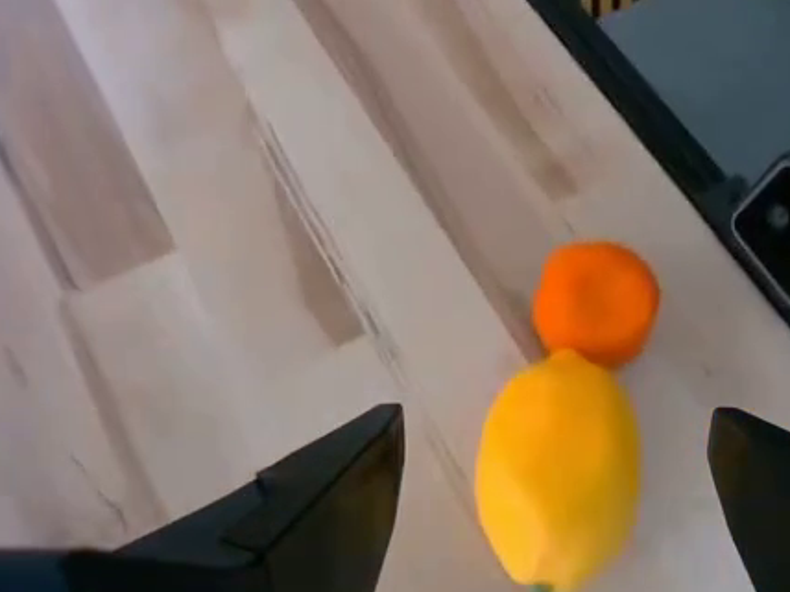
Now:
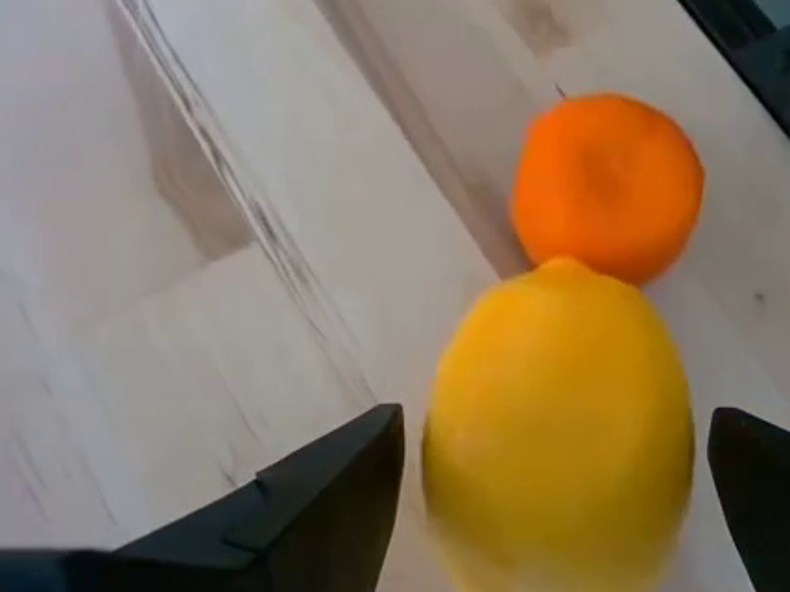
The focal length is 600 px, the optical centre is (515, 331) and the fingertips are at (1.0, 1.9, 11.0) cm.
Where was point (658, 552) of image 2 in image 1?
[620, 539]
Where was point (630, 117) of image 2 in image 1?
[611, 257]
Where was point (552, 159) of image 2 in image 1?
[560, 287]
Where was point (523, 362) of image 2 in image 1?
[541, 418]
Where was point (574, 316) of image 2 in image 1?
[570, 391]
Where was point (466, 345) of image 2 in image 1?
[507, 407]
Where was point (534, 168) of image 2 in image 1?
[548, 292]
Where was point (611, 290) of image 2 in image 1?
[595, 374]
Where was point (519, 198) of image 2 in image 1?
[538, 310]
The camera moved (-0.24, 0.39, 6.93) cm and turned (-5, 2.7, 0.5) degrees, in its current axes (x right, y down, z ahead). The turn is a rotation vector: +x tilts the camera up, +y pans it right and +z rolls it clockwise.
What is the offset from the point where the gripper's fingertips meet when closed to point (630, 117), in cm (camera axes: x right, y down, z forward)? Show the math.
In image 1: (611, 257)
Lens distortion: small
Without the rotation = (611, 257) rotated by (5, -2.7, -0.5) degrees = (582, 203)
Disparity in y = 203 - 117 = 86 px
Pixels from centre = 203 - 331 = -128 px
Depth = (focal length * move down - pixels from centre * move ahead) / disparity = (600 * 0.39 - (-128) * 6.93) / 86 = (234 - (-887.04)) / 86 = 1121.04 / 86 = 13.0 cm
Right of the camera = (x - centre x) * depth / focal length = (630 - 515) * 13.0 / 600 = 2.5 cm
Down from the camera = (y - centre y) * depth / focal length = (117 - 331) * 13.0 / 600 = -4.6 cm
From the fingertips = (right, down, depth) - fingertips = (2.5, -4.6, 13.0) - (1.0, 1.9, 11.0) = (1.5, -6.5, 2.0) cm
If I closed now, would that point be between the fingertips? no
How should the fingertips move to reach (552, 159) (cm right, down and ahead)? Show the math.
In image 1: (560, 287)
Lens distortion: small
Without the rotation = (560, 287) rotated by (5, -2.7, -0.5) degrees = (531, 234)
Disparity in y = 234 - 159 = 75 px
Pixels from centre = 234 - 331 = -97 px
Depth = (focal length * move down - pixels from centre * move ahead) / disparity = (600 * 0.39 - (-97) * 6.93) / 75 = (234 - (-672.21)) / 75 = 906.21 / 75 = 12.1 cm
Right of the camera = (x - centre x) * depth / focal length = (552 - 515) * 12.1 / 600 = 0.7 cm
Down from the camera = (y - centre y) * depth / focal length = (159 - 331) * 12.1 / 600 = -3.5 cm
From the fingertips = (right, down, depth) - fingertips = (0.7, -3.5, 12.1) - (1.0, 1.9, 11.0) = (-0.3, -5.4, 1.1) cm
If I closed now, would that point be between the fingertips? no
